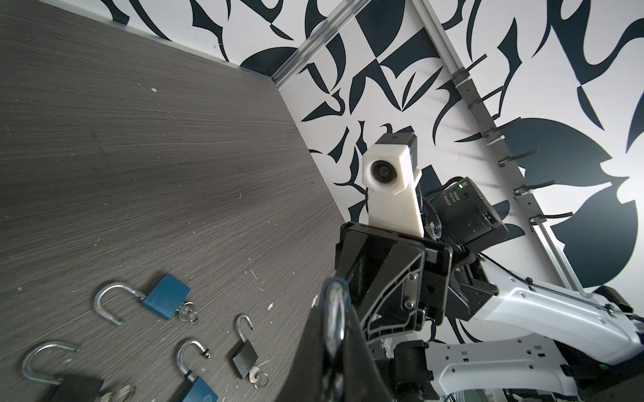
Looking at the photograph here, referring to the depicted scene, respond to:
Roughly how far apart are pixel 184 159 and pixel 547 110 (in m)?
0.764

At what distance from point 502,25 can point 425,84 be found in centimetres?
19.0

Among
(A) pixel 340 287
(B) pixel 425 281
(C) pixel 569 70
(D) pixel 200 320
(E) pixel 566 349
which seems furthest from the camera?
(C) pixel 569 70

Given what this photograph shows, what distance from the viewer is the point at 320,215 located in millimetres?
614

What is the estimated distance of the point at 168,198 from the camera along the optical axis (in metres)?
0.319

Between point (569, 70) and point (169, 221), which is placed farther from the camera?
point (569, 70)

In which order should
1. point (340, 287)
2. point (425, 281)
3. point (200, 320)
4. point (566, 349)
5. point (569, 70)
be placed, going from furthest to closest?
point (569, 70) → point (566, 349) → point (200, 320) → point (425, 281) → point (340, 287)

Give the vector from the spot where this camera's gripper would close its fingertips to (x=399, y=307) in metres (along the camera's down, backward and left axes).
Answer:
(0.033, -0.080, -0.055)

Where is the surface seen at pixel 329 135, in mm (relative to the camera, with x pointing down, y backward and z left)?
(-178, -751, 1)

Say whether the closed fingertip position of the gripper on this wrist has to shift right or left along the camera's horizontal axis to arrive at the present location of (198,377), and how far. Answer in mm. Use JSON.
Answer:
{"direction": "left", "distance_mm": 149}

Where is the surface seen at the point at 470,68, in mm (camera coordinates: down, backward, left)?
(-269, -524, -326)

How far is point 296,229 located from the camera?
513 millimetres

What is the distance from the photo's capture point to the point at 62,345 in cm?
19.7

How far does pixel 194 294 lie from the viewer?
296mm

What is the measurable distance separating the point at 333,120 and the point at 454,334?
0.747 meters

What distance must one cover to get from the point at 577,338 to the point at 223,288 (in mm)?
456

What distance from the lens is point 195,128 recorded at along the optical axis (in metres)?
0.406

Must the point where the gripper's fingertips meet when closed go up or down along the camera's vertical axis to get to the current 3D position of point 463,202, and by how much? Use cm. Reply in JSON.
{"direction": "up", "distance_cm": 4.1}

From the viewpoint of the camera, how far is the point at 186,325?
27.5 cm

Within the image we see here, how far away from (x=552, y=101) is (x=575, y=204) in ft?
0.766

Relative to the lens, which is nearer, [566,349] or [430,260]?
[430,260]

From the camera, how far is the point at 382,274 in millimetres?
160

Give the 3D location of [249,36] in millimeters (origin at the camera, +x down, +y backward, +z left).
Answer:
(-371, -572, 206)

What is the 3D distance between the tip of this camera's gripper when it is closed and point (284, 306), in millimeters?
344

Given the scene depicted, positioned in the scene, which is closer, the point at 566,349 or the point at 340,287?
the point at 340,287

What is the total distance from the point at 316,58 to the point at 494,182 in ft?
2.036

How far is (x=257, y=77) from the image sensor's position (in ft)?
2.149
